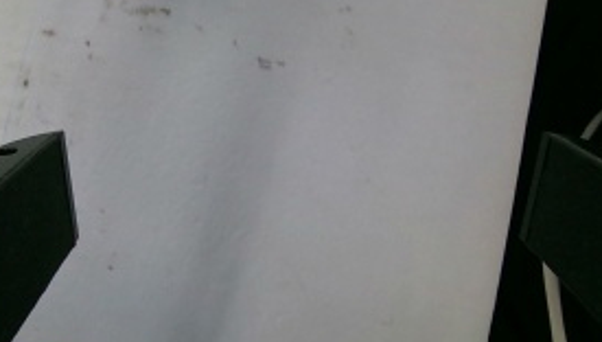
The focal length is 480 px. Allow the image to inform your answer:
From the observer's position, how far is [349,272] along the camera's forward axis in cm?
28.2

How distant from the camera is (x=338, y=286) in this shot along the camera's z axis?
0.281m

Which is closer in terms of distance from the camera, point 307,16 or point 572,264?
point 572,264

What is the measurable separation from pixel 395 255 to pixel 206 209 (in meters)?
0.112

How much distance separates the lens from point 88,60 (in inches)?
10.22

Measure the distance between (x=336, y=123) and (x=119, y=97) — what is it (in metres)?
0.127

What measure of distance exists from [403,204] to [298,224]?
0.207ft

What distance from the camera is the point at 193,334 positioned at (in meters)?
0.267

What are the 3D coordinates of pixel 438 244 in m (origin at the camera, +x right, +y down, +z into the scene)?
(0.080, 0.042, 0.291)

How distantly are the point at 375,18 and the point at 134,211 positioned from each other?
181 mm

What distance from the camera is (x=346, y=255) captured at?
0.282 metres

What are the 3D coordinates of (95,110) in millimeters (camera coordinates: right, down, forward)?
(-118, -34, 260)

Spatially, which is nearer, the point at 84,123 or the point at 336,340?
the point at 84,123

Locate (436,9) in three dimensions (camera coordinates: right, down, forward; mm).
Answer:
(82, -98, 292)

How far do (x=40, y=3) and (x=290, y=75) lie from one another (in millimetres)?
151

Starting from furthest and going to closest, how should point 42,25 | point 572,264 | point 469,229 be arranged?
point 469,229 → point 42,25 → point 572,264

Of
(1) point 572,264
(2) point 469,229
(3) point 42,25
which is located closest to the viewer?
(1) point 572,264

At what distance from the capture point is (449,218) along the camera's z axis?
0.958 ft

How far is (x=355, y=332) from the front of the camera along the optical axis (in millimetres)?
282

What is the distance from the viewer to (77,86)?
25.9 cm

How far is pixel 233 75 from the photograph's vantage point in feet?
0.895

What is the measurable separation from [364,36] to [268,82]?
0.212 feet

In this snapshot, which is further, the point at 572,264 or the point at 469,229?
the point at 469,229
